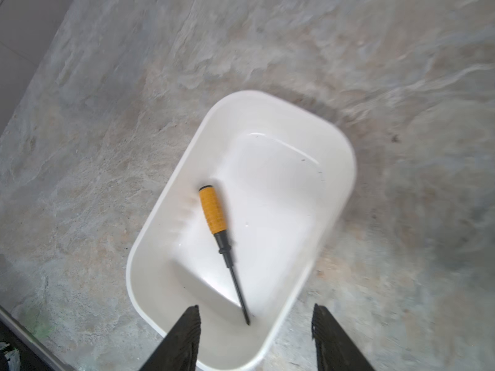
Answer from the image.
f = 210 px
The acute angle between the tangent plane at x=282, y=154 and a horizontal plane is 2 degrees.
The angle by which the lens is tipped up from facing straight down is 18 degrees.
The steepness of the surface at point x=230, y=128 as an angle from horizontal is 78 degrees.
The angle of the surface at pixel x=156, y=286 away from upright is 17 degrees.
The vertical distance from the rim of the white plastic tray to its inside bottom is 56 millimeters.
